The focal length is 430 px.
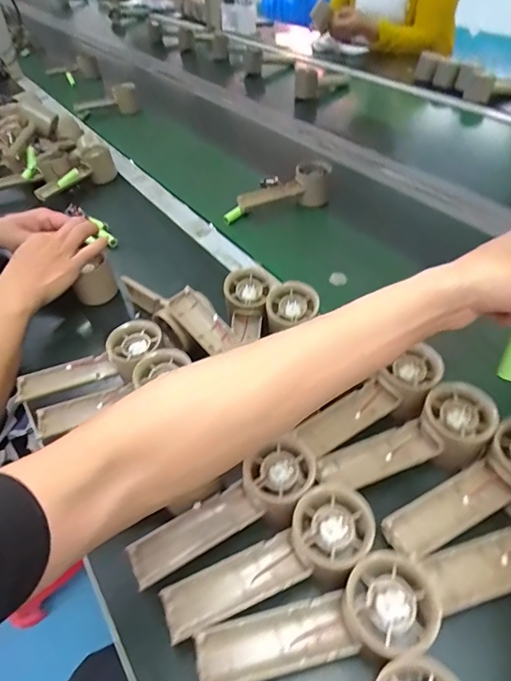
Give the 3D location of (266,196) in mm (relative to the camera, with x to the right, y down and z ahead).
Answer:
(19, -238, 708)

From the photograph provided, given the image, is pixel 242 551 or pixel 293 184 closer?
pixel 242 551

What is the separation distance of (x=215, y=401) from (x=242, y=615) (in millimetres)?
162

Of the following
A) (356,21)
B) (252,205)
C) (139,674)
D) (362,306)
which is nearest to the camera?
(362,306)

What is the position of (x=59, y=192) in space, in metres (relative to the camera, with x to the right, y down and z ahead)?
(-0.357, -0.270, 0.783)

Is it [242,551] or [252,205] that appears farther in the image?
[252,205]

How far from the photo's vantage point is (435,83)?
1099mm

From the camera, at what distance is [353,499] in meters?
0.327

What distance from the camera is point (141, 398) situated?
244 mm

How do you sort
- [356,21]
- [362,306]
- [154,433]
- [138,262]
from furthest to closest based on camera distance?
[356,21]
[138,262]
[362,306]
[154,433]

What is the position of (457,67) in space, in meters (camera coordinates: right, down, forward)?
(0.508, -0.685, 1.078)

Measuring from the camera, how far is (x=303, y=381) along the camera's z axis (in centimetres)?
25.8

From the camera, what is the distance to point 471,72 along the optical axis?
1.051 m

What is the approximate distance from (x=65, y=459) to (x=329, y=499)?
0.195 meters

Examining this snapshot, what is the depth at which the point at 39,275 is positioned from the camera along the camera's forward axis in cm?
50.4

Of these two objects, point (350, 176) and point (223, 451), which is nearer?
point (223, 451)

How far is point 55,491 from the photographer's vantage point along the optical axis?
0.211 m

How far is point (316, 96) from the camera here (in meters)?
1.117

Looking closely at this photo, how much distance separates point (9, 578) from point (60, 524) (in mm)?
28

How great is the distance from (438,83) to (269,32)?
2.872 feet

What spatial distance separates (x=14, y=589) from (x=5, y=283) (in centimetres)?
40.4

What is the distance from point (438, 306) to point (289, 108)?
1.191 meters

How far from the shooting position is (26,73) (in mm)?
1313
